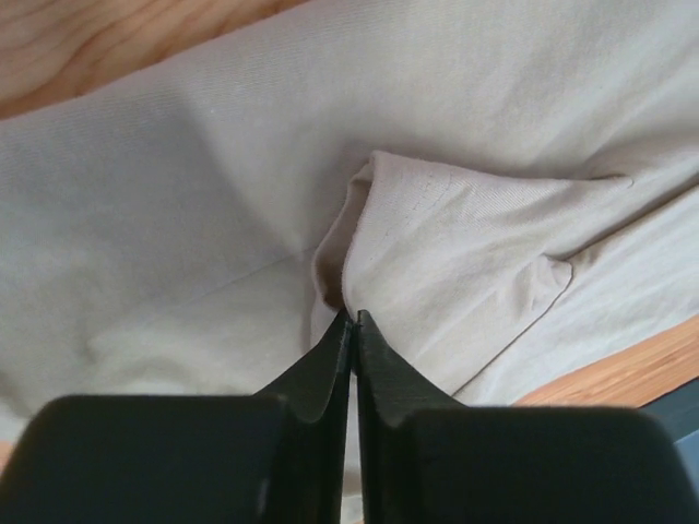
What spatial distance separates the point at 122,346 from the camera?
137 millimetres

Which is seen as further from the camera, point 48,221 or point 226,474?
point 48,221

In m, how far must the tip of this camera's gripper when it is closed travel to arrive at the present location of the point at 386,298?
0.017

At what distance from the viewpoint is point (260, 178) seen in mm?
121

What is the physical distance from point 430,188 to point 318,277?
4.9cm

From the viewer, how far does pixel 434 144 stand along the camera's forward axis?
133 mm

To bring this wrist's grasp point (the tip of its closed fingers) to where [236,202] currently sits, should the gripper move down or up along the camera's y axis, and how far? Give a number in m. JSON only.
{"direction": "up", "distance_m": 0.039}

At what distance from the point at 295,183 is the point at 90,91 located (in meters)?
0.056

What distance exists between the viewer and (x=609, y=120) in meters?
0.148

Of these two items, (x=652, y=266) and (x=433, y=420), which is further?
(x=652, y=266)

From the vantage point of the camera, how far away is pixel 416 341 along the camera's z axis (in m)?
0.181

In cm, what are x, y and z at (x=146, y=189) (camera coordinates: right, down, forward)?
(-5.6, -2.0, 11.2)

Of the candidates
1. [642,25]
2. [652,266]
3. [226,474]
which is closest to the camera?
[226,474]

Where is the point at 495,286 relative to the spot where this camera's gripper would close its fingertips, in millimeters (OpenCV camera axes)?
(57, -12, 24)

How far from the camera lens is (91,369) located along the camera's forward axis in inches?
5.39

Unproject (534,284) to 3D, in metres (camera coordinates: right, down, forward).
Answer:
(0.078, 0.008, 0.186)

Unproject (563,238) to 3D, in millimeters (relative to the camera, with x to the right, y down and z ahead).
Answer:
(87, -11, 180)

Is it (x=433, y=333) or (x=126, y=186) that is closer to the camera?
(x=126, y=186)

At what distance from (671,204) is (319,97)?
0.170 m

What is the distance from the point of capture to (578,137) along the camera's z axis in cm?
14.8

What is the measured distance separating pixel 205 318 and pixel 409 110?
0.307 feet

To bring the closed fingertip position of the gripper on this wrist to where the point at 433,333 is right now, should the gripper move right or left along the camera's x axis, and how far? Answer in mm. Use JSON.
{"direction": "right", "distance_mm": 33}

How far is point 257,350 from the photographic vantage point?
16.1 centimetres

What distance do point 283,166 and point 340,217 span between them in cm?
2.5

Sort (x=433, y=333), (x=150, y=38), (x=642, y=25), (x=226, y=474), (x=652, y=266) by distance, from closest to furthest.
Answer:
(x=226, y=474) < (x=150, y=38) < (x=642, y=25) < (x=433, y=333) < (x=652, y=266)

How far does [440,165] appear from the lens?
126 millimetres

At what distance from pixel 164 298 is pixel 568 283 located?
0.170 meters
